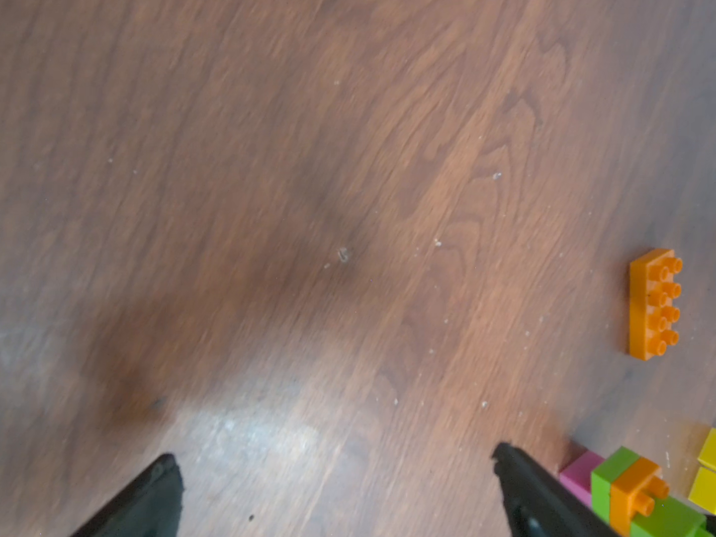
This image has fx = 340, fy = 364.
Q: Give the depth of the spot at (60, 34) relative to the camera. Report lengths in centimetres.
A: 8 centimetres
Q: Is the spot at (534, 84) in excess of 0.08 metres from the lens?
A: Yes
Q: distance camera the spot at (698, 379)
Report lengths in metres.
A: 0.29 metres
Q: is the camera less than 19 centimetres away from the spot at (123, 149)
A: Yes
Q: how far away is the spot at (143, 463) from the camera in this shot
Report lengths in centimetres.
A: 11 centimetres
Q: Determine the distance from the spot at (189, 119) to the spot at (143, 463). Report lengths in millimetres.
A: 103 millimetres
